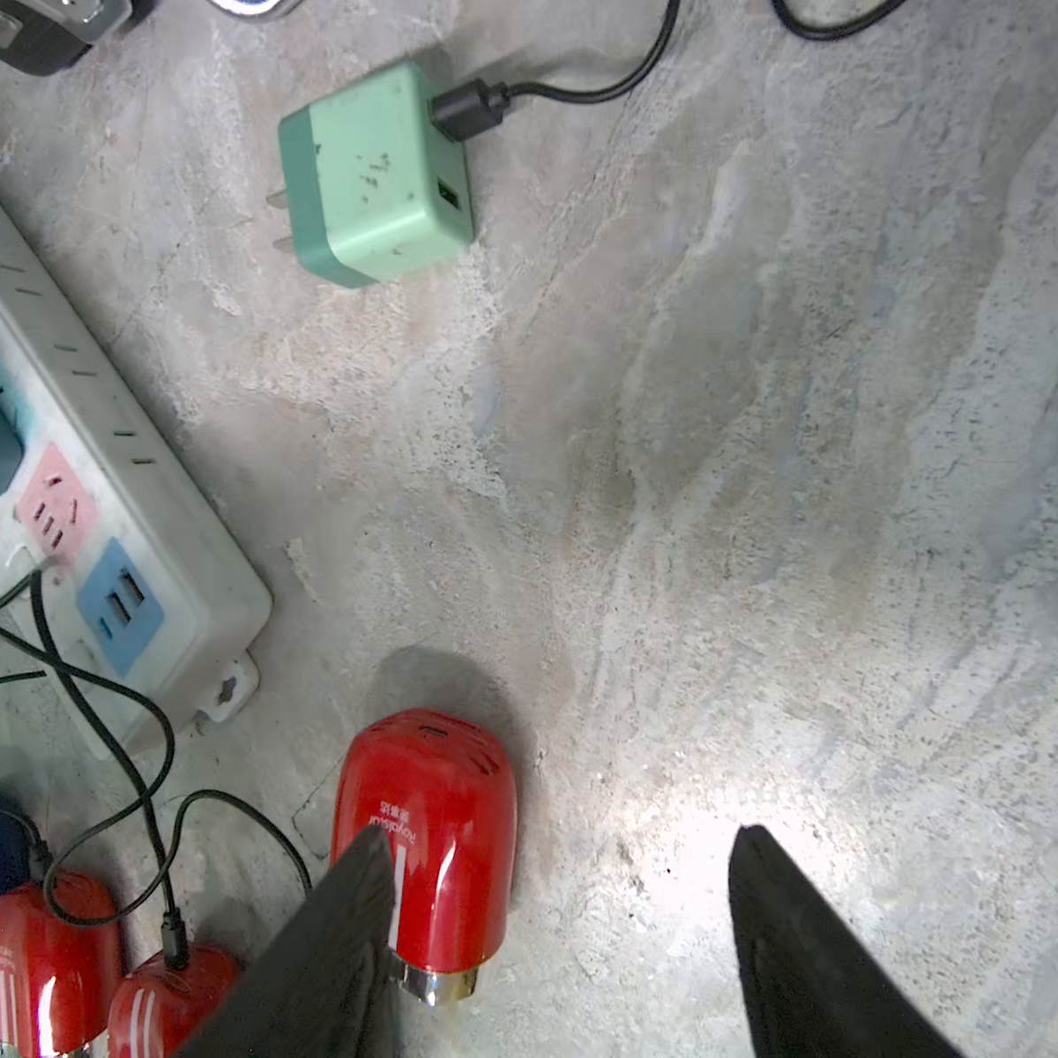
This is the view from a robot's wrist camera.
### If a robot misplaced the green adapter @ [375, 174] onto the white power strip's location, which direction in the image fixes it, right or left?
right

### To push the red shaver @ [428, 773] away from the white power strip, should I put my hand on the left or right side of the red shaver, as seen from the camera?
left

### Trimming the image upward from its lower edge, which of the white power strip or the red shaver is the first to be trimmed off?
the red shaver

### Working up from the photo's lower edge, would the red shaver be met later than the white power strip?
no

